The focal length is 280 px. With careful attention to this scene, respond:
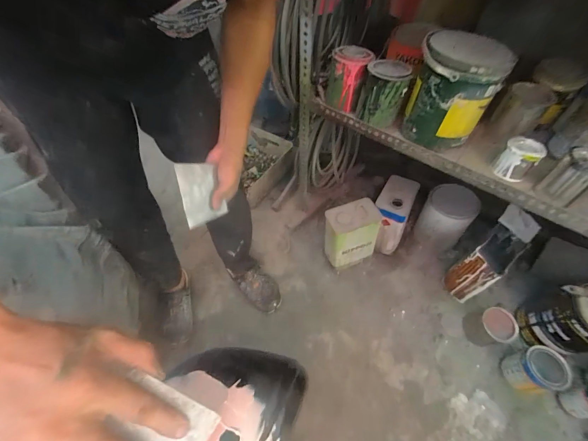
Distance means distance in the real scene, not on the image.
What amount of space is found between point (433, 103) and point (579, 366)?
0.877 metres

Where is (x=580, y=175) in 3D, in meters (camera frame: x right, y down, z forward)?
(0.554, -0.088, 0.550)

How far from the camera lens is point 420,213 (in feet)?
3.520

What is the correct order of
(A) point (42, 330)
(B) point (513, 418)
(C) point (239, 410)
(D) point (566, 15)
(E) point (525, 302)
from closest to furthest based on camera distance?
(A) point (42, 330)
(C) point (239, 410)
(D) point (566, 15)
(B) point (513, 418)
(E) point (525, 302)

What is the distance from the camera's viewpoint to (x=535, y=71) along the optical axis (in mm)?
699

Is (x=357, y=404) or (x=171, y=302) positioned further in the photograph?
(x=171, y=302)

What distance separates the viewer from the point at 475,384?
0.830 m

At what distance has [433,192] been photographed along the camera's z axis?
3.191 feet

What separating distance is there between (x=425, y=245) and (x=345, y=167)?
0.433 m

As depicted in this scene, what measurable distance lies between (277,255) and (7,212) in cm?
76.0

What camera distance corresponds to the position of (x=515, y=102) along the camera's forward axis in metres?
0.704

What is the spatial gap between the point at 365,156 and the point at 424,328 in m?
0.747

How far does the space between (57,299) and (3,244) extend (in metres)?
0.126

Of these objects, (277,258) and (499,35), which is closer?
(499,35)

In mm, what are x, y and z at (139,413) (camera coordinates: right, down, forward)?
(-118, 148, 217)

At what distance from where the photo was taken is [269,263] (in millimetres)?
1075

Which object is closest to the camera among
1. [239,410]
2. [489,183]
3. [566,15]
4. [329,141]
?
[239,410]

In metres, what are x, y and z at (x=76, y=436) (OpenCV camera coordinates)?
(-0.143, 0.142, 0.187)

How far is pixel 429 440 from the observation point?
2.497 ft

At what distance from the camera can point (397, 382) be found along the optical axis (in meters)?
0.842

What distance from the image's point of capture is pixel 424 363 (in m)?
0.858

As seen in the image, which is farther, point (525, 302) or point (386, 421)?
point (525, 302)

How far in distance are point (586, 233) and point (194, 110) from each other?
30.74 inches
